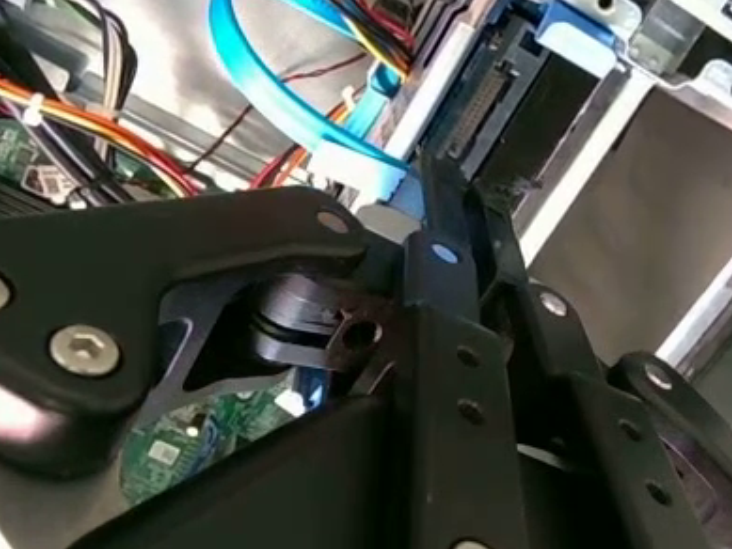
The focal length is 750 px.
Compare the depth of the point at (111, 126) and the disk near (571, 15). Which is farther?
The point at (111, 126).
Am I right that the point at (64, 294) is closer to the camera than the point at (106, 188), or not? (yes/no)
Yes.
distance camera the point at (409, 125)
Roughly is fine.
17 cm.
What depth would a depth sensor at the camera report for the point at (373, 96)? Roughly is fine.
23 cm.
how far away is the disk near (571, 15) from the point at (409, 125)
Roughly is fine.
4 cm.
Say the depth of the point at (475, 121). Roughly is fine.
17 cm.
